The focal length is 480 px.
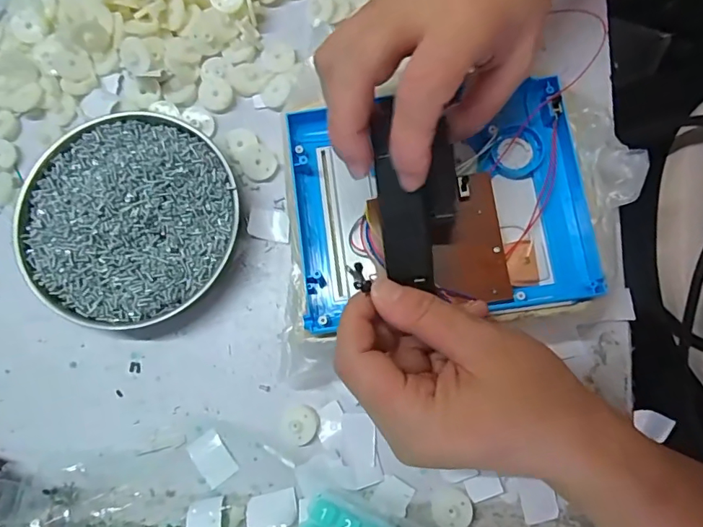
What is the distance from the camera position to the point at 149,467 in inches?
11.55

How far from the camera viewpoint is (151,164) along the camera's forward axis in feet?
0.981

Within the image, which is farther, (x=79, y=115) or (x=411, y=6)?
(x=79, y=115)

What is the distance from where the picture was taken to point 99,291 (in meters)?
0.293

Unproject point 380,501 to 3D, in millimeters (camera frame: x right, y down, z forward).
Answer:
(17, 140, 281)

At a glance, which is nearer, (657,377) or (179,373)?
(179,373)

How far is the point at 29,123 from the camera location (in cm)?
34.6

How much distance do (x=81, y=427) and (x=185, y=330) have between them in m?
0.084

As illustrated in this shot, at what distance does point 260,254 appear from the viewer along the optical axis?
0.317 meters

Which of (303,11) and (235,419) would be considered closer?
(235,419)

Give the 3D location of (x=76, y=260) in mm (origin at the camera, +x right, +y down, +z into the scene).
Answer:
(-164, -2, 294)

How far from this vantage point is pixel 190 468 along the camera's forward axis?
292 millimetres

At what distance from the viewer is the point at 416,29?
0.196 metres

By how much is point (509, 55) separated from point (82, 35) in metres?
0.280

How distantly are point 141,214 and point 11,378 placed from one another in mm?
133

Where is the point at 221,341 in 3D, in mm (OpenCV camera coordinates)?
(-82, 49, 306)

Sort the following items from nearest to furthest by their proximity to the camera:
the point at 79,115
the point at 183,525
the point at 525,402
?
the point at 525,402
the point at 183,525
the point at 79,115

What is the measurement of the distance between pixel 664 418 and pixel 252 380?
0.946 ft

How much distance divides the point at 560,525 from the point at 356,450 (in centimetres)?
12.5

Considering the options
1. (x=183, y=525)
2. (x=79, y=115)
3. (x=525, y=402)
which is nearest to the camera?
(x=525, y=402)

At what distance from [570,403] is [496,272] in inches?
3.30

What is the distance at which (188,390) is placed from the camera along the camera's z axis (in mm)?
301

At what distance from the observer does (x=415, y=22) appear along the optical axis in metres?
0.198
